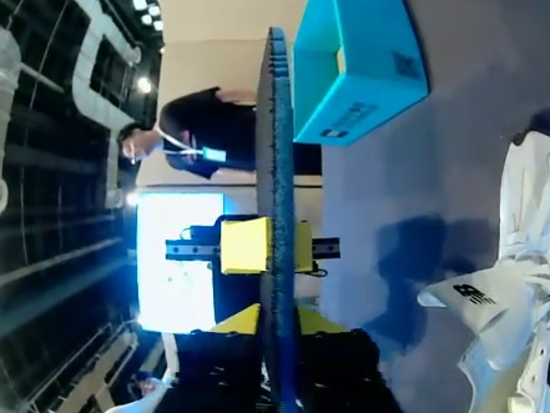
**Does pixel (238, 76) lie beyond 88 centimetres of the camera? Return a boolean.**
true

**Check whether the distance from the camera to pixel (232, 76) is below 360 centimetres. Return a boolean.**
true

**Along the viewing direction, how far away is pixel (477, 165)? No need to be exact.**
24 centimetres

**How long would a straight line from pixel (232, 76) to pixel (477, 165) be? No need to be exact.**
228 centimetres

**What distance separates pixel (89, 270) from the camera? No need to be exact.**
417 centimetres

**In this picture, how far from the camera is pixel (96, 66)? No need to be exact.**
377 centimetres

